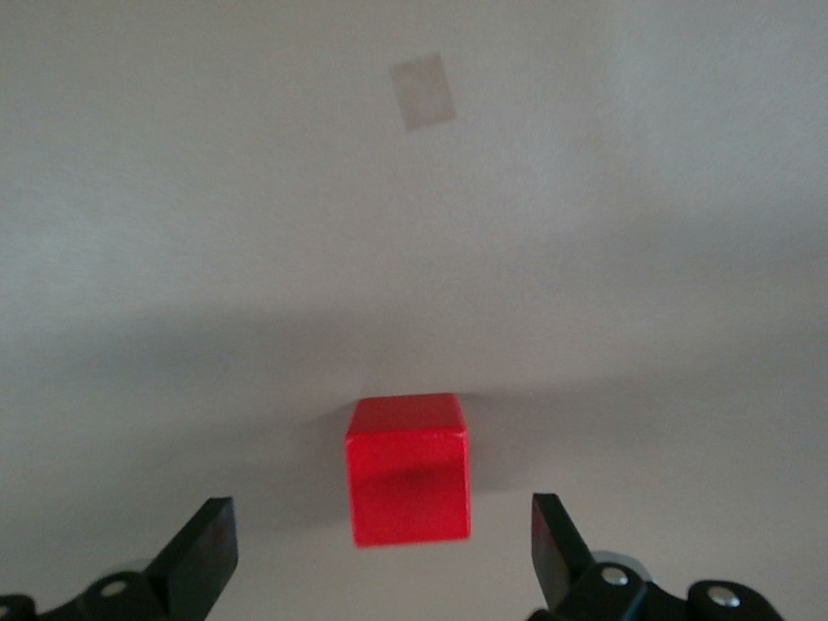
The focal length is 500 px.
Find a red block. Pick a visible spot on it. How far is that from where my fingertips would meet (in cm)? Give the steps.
Where the fingertips would meet: at (386, 505), depth ~ 16.4 cm
Red block: at (408, 468), depth ~ 19.8 cm
Ahead = object depth - fingertip depth = 19.8 - 16.4 = 3.4 cm
Right of the fingertips ~ 0.6 cm
Down from the fingertips ~ -0.2 cm
Straight-line distance = sqrt(ahead**2 + right**2 + down**2) = sqrt(3.4**2 + 0.6**2 + (-0.2)**2) = 3.5 cm
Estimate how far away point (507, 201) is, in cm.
22.5
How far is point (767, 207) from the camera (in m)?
0.23
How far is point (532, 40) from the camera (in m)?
0.21
